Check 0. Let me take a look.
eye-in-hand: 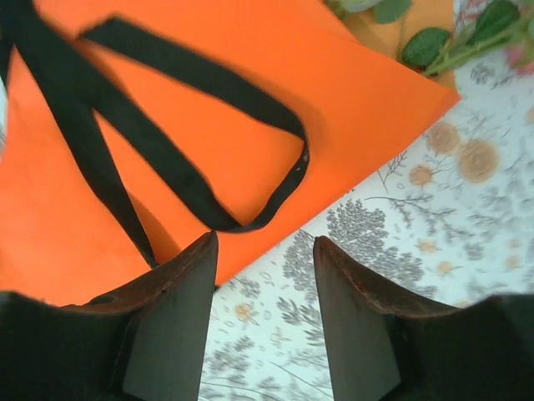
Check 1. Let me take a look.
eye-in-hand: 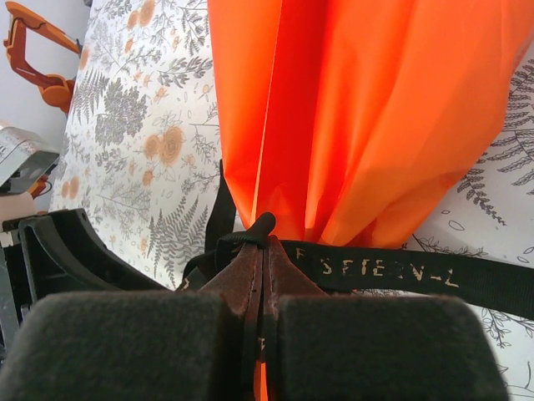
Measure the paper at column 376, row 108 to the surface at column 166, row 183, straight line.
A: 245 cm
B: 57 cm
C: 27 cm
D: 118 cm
C
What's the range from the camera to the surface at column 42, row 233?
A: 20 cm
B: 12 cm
A
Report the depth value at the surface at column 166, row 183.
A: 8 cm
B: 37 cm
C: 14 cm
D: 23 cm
B
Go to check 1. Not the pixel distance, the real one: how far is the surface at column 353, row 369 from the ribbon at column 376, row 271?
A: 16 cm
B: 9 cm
A
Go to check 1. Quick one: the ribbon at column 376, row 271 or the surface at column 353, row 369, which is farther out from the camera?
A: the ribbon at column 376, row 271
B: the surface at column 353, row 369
A
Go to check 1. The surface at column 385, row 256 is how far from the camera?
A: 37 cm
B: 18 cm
B
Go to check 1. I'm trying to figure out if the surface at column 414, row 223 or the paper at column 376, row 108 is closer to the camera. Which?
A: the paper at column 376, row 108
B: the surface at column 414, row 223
A
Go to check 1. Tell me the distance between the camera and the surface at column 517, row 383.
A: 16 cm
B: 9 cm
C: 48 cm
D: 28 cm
A
